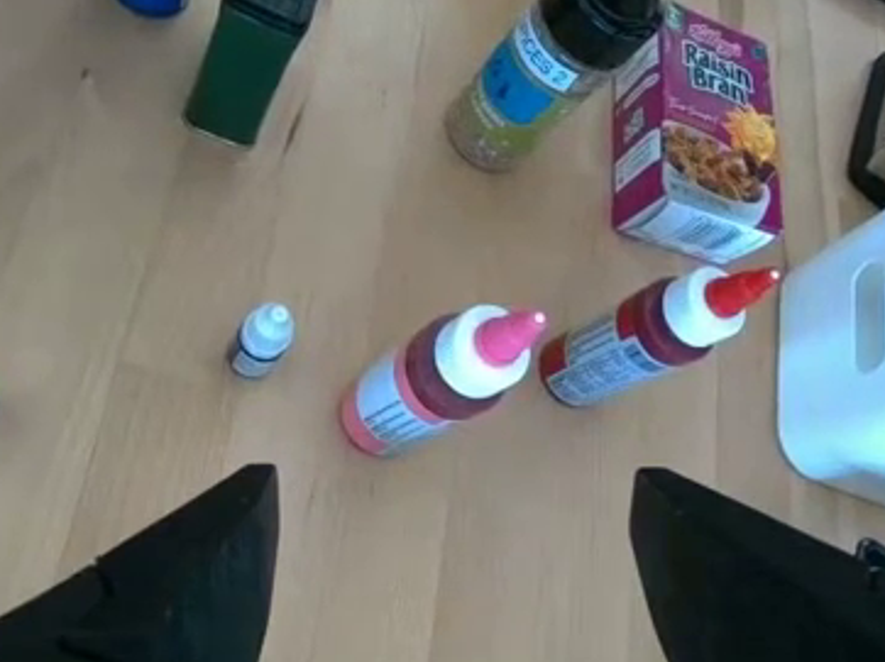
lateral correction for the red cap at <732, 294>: Right
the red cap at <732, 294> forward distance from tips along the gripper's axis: 18 cm
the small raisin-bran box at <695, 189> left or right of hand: Right
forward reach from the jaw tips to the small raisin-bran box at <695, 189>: 29 cm
